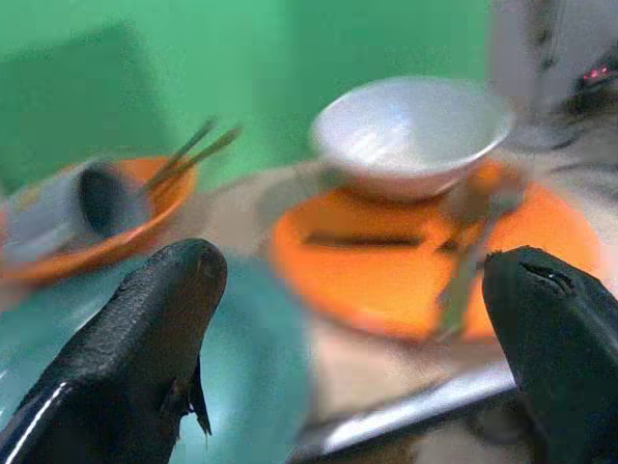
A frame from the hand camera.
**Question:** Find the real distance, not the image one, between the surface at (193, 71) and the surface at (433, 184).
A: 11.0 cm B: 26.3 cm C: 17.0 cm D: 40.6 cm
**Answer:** B

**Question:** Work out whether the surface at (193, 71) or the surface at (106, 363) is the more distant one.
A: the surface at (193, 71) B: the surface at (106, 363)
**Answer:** A

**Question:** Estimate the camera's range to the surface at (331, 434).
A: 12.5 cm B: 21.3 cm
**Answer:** B

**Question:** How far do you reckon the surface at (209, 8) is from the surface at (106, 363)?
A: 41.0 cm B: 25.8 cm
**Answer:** A

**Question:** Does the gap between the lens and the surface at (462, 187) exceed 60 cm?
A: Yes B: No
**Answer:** B

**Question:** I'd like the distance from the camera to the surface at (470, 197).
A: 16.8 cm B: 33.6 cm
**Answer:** B

